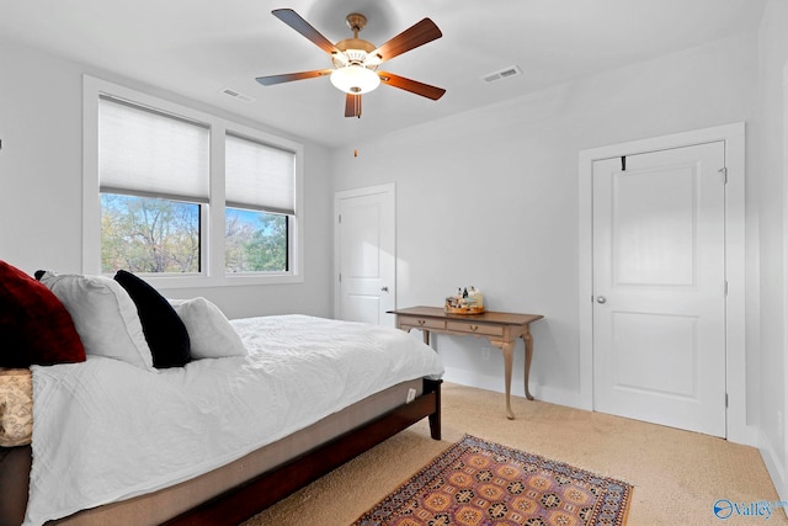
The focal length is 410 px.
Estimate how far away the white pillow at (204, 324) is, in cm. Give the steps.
Opposite edges: (170, 301), (246, 354)
Real size ≈ 41.7 cm
Apparent size = √((246 − 170)² + (354 − 301)²) = 93 px
Distance = focal length × real size ÷ apparent size = 410 × 41.7 ÷ 93 = 183.8 cm
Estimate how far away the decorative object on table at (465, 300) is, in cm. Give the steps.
Opposite edges: (445, 300), (484, 300)
Real size ≈ 34.8 cm
Apparent size = 484 − 445 = 39 px
Distance = focal length × real size ÷ apparent size = 410 × 34.8 ÷ 39 = 365.8 cm
